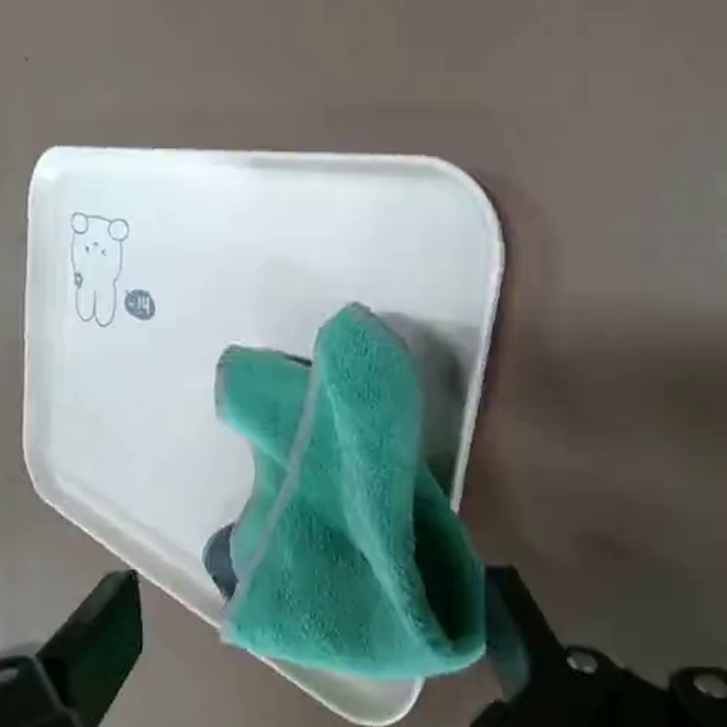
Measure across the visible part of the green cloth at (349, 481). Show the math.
Real span ≈ 11.5 cm
Edges: (346, 308), (354, 674)
Span in the image = sqrt((354 - 346)^2 + (674 - 308)^2) = 366 px
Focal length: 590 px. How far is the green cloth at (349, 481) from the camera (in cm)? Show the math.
Distance from the camera = focal length * real span / span in the image = 590 * 11.5 / 366 = 18.5 cm
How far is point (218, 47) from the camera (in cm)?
26.6
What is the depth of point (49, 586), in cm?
41.1
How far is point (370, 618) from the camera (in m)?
0.179
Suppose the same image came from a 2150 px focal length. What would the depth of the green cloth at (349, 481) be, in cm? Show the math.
Distance from the camera = focal length * real span / span in the image = 2150 * 11.5 / 366 = 67.6 cm
